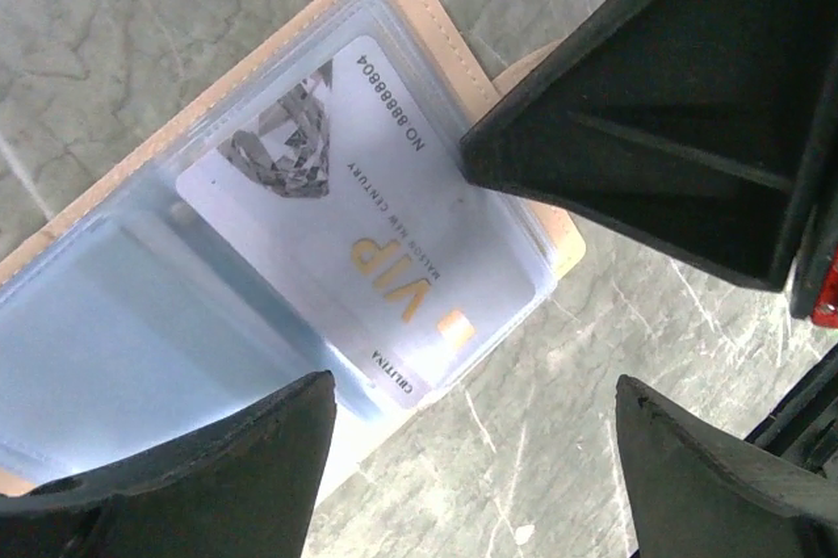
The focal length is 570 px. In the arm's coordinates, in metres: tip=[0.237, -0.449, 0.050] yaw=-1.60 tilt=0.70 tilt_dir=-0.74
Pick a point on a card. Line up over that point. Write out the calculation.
Card: pixel (332, 193)
Going straight down, the gripper lands at: (435, 348)
Offset right in the picture ≈ -0.027 m
Offset up in the picture ≈ 0.048 m
Picture right, in the arm's axes = (cos(yaw), sin(yaw)) = (cos(-1.60), sin(-1.60)) = (-0.029, -1.000)
Picture up, in the arm's axes = (-sin(yaw), cos(yaw)) = (1.000, -0.029)
Move = offset right · picture right + offset up · picture up = -0.027 · (-0.029, -1.000) + 0.048 · (1.000, -0.029) = (0.049, 0.026) m
Goal = tip + move = (0.237, -0.449) + (0.049, 0.026) = (0.286, -0.423) m
Distance to move = √(0.049² + 0.026²) = 0.055 m
Lined up before moving (within 0.02 m)? 0.055 ≥ 0.02, so no
